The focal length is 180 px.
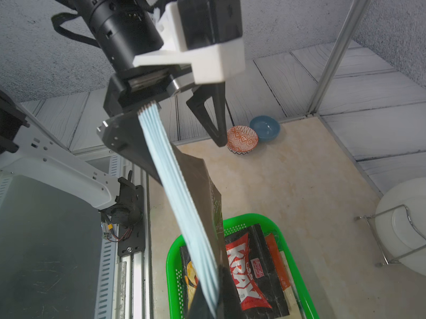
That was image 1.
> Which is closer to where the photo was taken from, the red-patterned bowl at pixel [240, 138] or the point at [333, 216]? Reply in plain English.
Checking the red-patterned bowl at pixel [240, 138] against the point at [333, 216], the one with less depth is the point at [333, 216].
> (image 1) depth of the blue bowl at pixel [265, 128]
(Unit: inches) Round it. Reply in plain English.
The z-distance from the camera to the blue bowl at pixel [265, 128] is 27 inches.
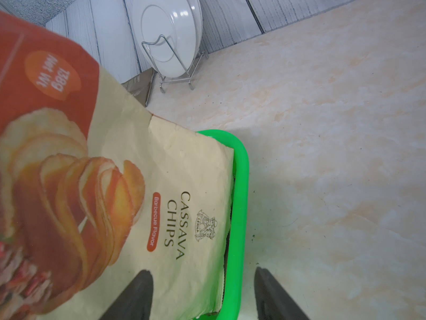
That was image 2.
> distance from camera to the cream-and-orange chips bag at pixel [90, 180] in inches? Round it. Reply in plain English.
Looking through the camera, the cream-and-orange chips bag at pixel [90, 180] is about 5 inches away.
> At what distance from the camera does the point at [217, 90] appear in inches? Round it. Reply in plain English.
The scene depth at the point at [217, 90] is 17 inches.
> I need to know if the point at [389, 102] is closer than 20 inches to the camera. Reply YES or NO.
YES.
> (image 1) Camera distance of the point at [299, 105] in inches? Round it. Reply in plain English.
Measured from the camera, the point at [299, 105] is 29 inches away.
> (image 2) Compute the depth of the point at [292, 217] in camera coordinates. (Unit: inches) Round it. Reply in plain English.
The photo places the point at [292, 217] at a depth of 10 inches.
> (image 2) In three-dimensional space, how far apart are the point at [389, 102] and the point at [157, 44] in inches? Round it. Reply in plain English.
Straight-line distance, the point at [389, 102] to the point at [157, 44]: 19 inches.
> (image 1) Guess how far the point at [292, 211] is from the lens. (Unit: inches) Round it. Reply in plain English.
From the lens, the point at [292, 211] is about 20 inches away.
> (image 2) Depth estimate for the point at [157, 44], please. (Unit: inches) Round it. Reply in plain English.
The point at [157, 44] sits 18 inches from the camera.
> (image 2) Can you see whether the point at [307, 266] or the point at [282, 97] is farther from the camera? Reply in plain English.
Of the point at [307, 266] and the point at [282, 97], the more remote from the camera is the point at [282, 97].
